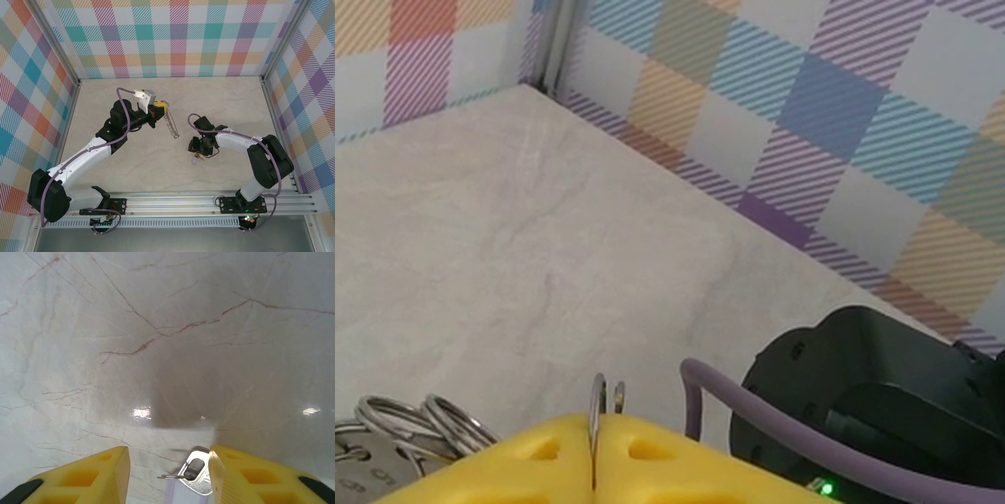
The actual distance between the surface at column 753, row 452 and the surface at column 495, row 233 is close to 39.7 centimeters.
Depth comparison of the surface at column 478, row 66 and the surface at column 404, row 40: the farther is the surface at column 478, row 66.
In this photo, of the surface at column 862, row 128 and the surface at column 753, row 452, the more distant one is the surface at column 862, row 128.
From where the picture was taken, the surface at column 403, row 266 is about 53.0 centimeters away.
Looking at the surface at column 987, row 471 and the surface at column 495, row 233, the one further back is the surface at column 495, row 233.
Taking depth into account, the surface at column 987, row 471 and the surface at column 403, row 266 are 43.1 centimeters apart.
